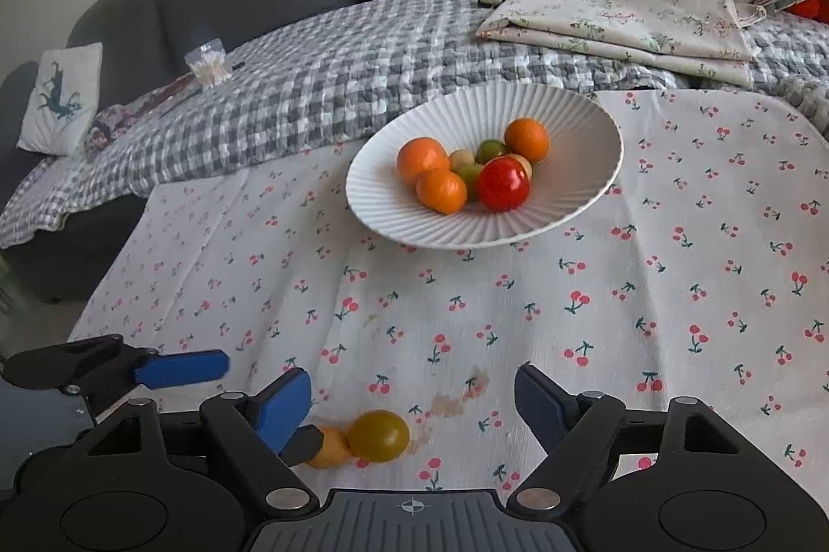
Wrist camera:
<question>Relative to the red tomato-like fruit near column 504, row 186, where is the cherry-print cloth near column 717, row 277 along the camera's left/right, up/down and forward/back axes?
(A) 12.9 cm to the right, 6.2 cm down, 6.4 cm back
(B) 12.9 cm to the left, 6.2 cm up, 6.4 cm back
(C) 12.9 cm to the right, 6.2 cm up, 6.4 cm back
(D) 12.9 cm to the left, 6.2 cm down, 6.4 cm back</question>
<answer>A</answer>
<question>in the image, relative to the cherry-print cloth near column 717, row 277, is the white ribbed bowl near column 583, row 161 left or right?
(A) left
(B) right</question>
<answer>A</answer>
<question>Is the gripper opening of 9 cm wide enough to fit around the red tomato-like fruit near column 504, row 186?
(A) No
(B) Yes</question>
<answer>B</answer>
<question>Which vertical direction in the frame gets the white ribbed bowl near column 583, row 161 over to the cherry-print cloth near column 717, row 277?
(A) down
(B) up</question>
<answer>A</answer>
